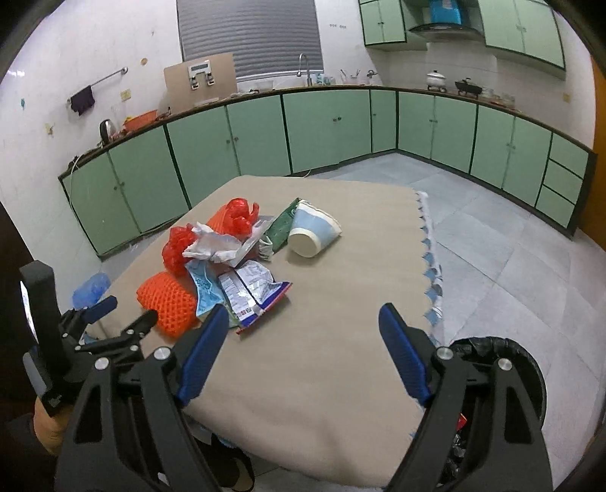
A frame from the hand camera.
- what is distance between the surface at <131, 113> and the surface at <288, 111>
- 136cm.
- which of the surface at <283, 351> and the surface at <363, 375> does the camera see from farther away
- The surface at <283, 351>.
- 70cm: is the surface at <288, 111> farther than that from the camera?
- Yes.
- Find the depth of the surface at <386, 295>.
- 29cm.
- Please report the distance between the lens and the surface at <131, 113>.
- 129cm.
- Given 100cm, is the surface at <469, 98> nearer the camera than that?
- No.
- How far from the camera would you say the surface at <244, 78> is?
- 166cm.
